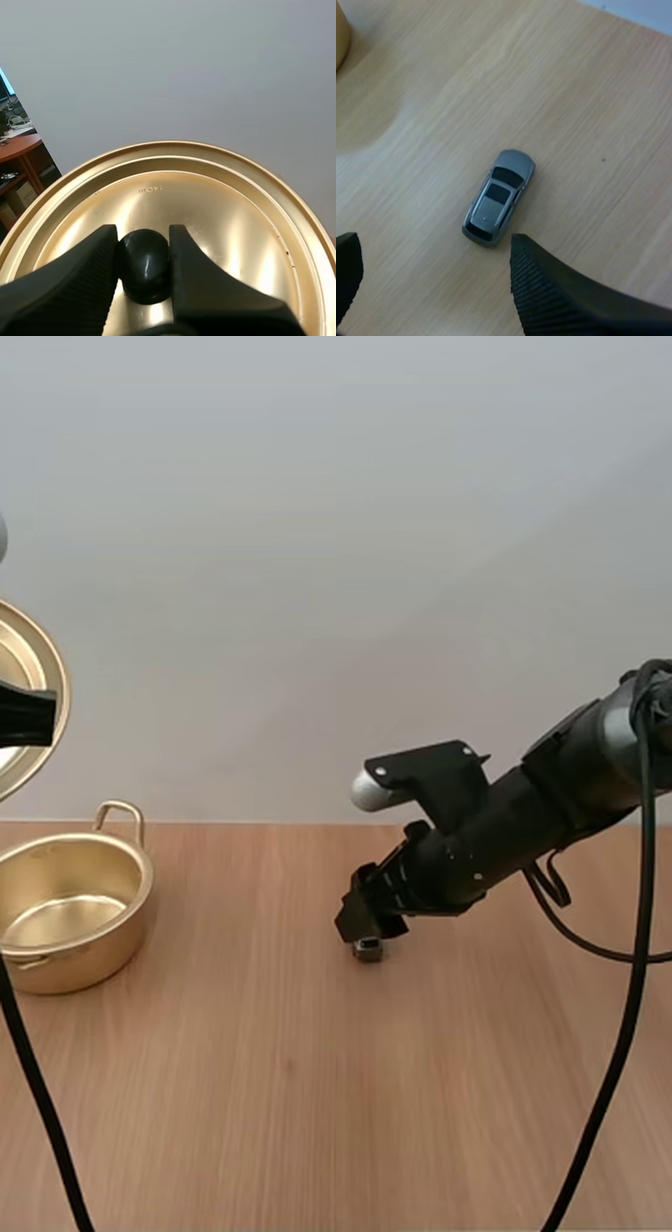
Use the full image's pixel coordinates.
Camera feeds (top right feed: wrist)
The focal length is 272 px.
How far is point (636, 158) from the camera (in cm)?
18.5
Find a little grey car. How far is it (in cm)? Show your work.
Position in the image: (499, 197)
Edge pixels: (477, 242), (519, 151)
Apparent size = √((519 − 477)² + (242 − 151)²) = 100 px
True size ≈ 6.7 cm
Depth = focal length × true size / apparent size = 272 × 6.7 / 100 = 18.2 cm
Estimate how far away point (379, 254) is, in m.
0.194
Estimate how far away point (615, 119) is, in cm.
19.8
